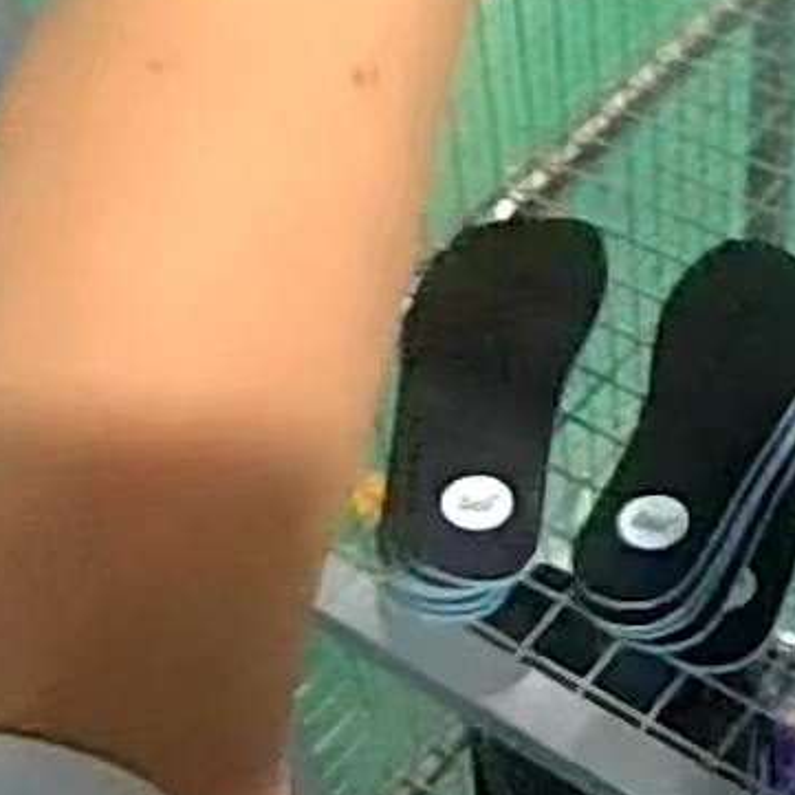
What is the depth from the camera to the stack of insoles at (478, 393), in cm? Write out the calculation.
Opposite edges: (529, 217), (422, 612)
Actual size across the view ≈ 17.5 cm
Apparent size = sqrt((529 - 422)^2 + (612 - 217)^2) = 409 px
Focal length ≈ 1470 px
Depth = focal length * actual size / apparent size = 1470 * 17.5 / 409 = 62.9 cm
